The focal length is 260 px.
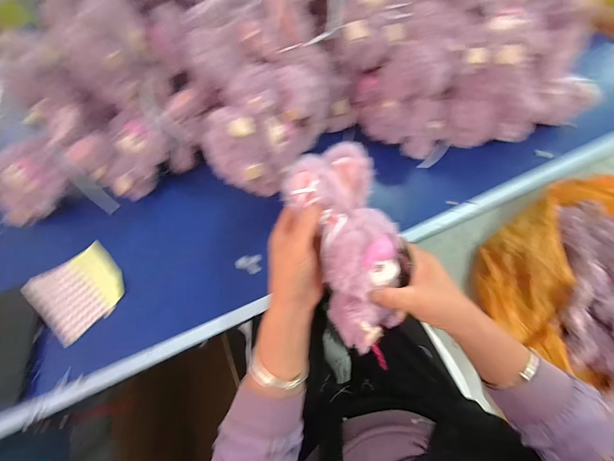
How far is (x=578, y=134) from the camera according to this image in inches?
17.98

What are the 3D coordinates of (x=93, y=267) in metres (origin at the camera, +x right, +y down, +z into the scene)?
(-0.338, 0.059, 0.413)

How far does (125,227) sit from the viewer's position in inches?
17.69

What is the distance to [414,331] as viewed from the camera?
44.3cm

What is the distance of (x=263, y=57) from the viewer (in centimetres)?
40.7

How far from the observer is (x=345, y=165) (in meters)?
0.30

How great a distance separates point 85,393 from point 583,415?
56.1cm

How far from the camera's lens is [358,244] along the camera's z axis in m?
0.26

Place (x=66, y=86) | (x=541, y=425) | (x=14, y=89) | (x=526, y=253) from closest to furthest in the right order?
(x=541, y=425) → (x=66, y=86) → (x=14, y=89) → (x=526, y=253)

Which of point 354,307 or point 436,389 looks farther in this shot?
point 436,389

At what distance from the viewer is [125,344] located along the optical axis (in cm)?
36.5

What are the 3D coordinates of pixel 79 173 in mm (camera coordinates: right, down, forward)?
(-381, -95, 436)

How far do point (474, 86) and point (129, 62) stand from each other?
52.9 centimetres

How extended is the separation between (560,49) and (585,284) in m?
0.69

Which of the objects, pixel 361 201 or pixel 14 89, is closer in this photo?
pixel 361 201

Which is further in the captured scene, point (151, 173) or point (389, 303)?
point (151, 173)

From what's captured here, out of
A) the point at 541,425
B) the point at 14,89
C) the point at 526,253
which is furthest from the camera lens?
the point at 526,253

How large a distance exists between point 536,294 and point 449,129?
65.3 centimetres

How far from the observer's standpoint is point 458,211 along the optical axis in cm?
41.1

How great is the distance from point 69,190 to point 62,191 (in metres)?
0.01

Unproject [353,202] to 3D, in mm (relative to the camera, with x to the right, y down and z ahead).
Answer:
(56, -33, 307)

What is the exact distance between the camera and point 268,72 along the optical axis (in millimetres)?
389

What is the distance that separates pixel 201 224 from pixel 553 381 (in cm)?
52.9
